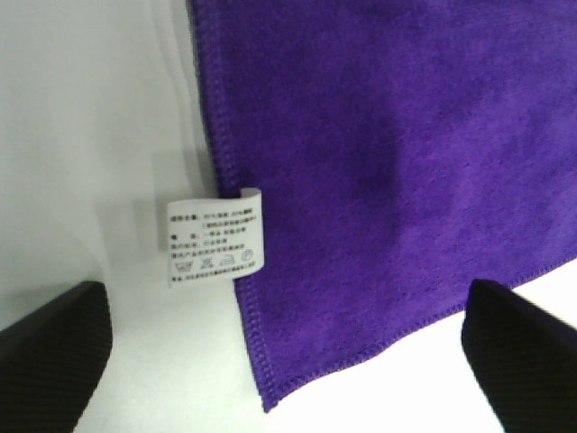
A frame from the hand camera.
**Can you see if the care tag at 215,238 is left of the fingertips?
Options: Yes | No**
Yes

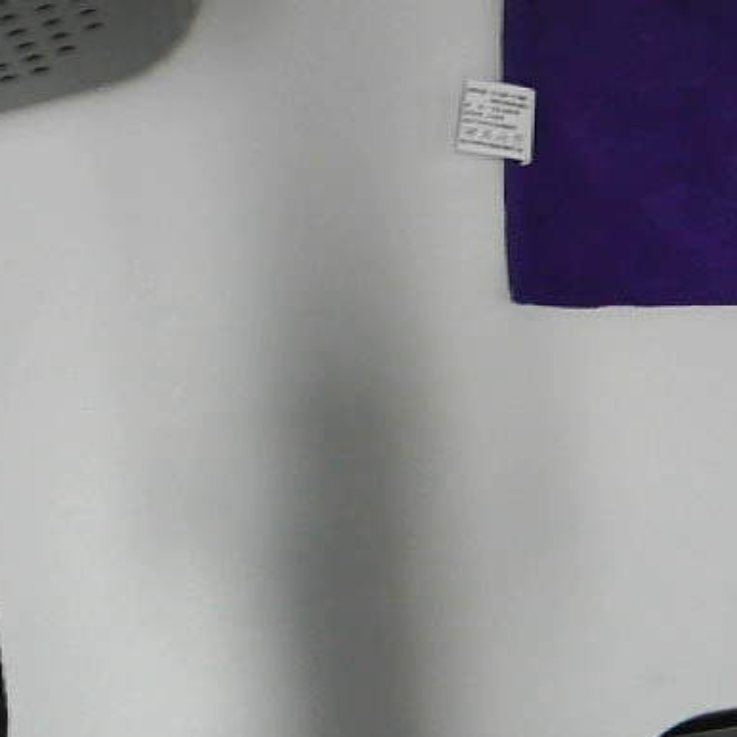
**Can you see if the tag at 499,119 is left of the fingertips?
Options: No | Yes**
No

